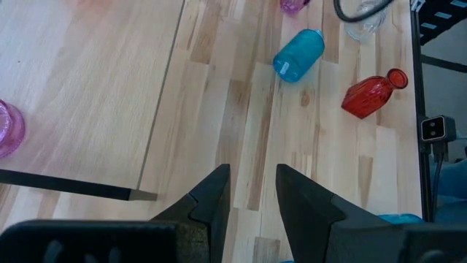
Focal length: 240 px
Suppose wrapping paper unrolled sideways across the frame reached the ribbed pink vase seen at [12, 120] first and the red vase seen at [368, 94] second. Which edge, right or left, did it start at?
left
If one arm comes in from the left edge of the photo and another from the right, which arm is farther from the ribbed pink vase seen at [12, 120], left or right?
right
